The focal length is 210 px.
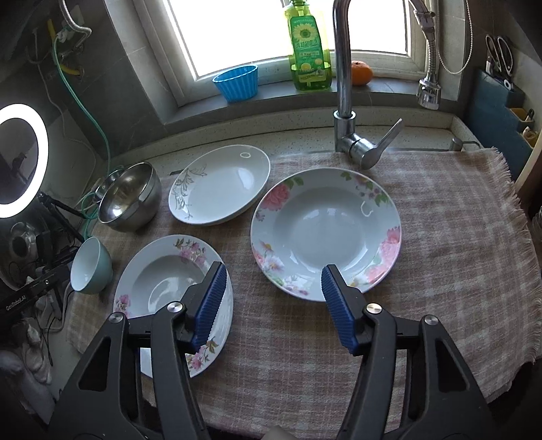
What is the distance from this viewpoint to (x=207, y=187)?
0.361 metres

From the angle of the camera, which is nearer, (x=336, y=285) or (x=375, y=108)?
(x=336, y=285)

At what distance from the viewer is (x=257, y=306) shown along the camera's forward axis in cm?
22.7

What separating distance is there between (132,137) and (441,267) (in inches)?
30.75

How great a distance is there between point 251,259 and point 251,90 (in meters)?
0.387

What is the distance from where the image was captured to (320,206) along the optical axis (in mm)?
283

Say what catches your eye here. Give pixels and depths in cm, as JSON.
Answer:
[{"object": "cloth", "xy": [440, 237], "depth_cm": 21.5}, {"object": "faucet", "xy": [342, 85], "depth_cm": 24.6}, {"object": "rose plate", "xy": [325, 234], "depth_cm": 26.1}]

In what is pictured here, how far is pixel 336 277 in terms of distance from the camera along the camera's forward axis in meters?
0.100

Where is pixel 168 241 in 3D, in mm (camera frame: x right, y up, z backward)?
(-151, -40, -276)

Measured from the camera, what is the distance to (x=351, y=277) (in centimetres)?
20.5

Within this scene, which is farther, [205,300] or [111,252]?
[111,252]

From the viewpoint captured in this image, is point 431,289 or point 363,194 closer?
point 431,289

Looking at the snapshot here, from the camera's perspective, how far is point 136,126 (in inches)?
18.73

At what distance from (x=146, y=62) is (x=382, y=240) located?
652mm

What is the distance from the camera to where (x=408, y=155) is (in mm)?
310

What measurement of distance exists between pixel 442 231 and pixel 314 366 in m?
0.241

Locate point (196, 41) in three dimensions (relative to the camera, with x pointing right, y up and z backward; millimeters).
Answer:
(-209, 480, -404)

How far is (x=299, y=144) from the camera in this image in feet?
1.420
